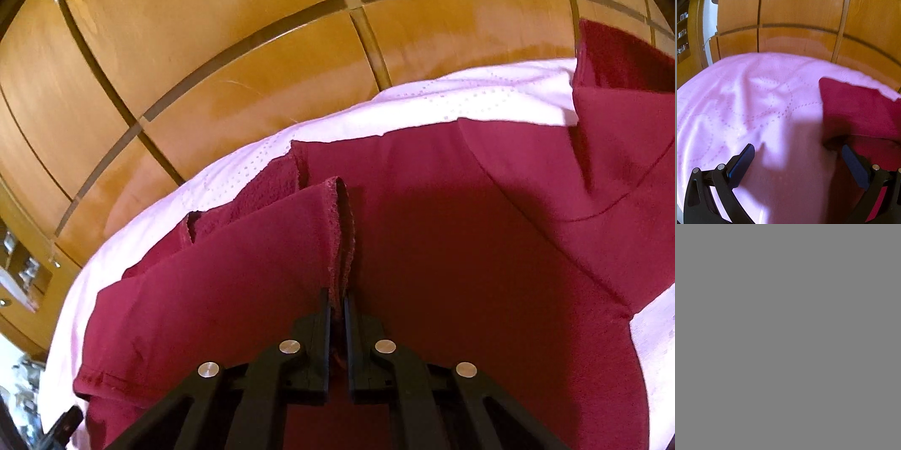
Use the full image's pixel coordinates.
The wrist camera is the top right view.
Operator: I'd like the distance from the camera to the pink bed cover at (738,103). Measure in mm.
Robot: about 176 millimeters
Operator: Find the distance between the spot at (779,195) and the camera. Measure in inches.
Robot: about 3.4 inches
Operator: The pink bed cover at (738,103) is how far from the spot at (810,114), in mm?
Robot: about 128 millimeters
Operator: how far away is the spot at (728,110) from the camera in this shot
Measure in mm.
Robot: about 164 millimeters
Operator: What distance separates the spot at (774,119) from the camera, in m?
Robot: about 0.159 meters
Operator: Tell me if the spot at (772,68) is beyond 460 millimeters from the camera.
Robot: no
